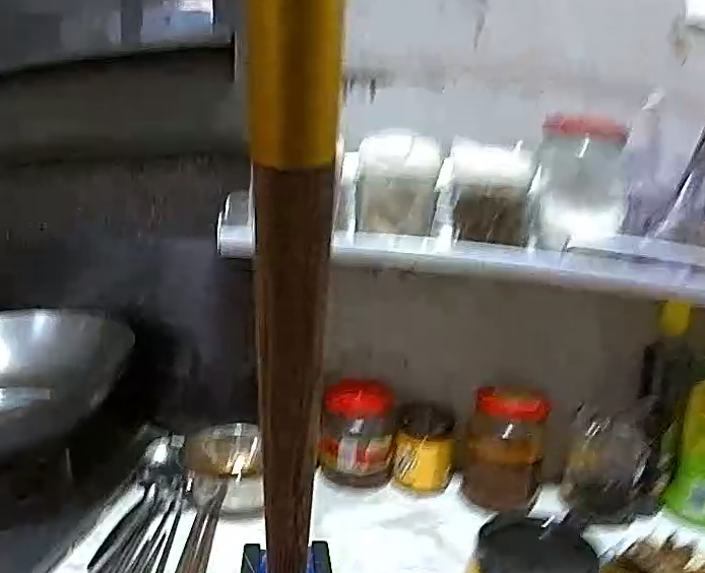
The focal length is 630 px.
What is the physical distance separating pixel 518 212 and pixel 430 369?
22.6cm

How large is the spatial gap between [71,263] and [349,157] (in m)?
0.397

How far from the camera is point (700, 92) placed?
61.7cm

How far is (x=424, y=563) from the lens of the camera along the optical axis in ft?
1.827

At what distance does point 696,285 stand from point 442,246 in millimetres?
248

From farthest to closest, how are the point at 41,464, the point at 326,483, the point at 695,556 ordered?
the point at 326,483, the point at 41,464, the point at 695,556

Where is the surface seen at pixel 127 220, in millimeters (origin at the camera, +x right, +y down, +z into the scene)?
(-273, -88, 738)

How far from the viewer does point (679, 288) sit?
53.4 cm

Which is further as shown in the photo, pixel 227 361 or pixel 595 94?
pixel 227 361

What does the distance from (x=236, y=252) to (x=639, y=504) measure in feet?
1.722

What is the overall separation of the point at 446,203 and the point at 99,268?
440mm

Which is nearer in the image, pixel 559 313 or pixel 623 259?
pixel 623 259

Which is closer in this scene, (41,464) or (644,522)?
(41,464)

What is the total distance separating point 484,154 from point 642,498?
1.379 feet

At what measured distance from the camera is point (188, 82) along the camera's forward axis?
0.669m

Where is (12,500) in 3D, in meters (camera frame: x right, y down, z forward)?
(-0.363, 0.218, 0.570)

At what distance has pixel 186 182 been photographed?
71.7 centimetres

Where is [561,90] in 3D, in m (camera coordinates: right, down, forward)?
(0.230, -0.222, 0.644)

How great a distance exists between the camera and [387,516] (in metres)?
0.638

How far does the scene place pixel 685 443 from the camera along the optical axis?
2.102 feet

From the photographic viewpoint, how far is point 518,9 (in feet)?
2.079

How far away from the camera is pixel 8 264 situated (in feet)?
2.533

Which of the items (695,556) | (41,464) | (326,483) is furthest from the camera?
(326,483)
